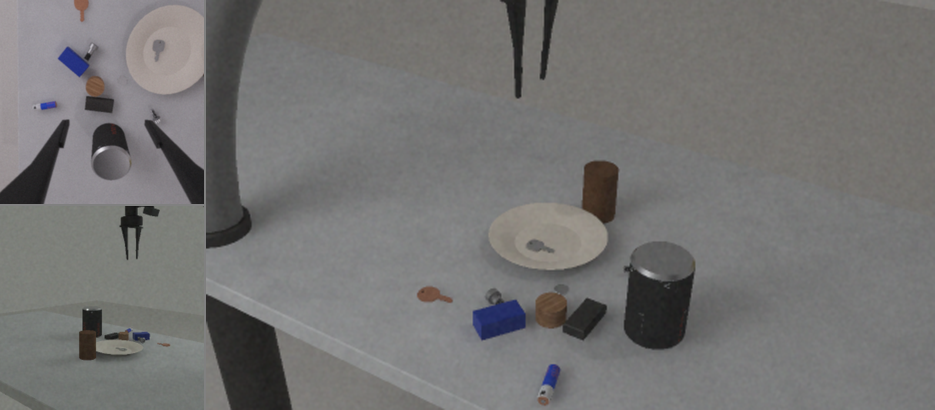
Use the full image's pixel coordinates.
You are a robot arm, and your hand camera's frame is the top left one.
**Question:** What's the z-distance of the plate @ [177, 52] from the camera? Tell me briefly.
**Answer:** I'd say 42.0 cm.

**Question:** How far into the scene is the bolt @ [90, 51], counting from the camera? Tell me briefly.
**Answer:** 40.6 cm or so.

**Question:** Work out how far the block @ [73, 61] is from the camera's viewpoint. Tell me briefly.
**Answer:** The depth is 40.2 cm.

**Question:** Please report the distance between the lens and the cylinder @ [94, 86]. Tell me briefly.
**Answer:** Approximately 41.7 cm.

